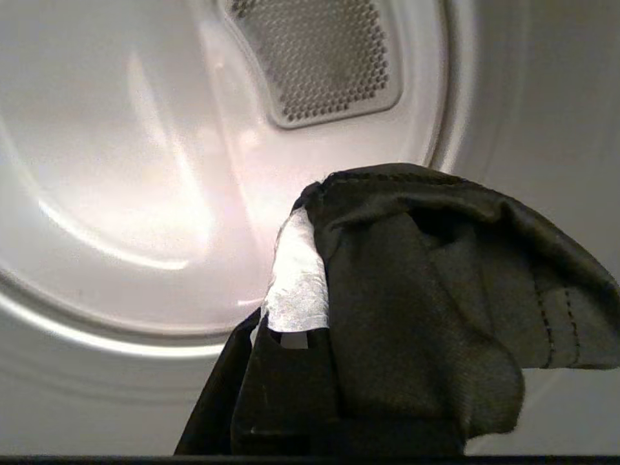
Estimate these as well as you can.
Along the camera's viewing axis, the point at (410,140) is 55.3 centimeters out.
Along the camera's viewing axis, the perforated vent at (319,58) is 50.5 centimeters out.
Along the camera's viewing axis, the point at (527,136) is 51.0 centimeters out.
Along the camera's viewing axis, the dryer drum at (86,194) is 51.3 centimeters out.
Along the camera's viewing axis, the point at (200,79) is 49.7 centimeters out.
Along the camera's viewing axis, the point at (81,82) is 47.2 centimeters out.
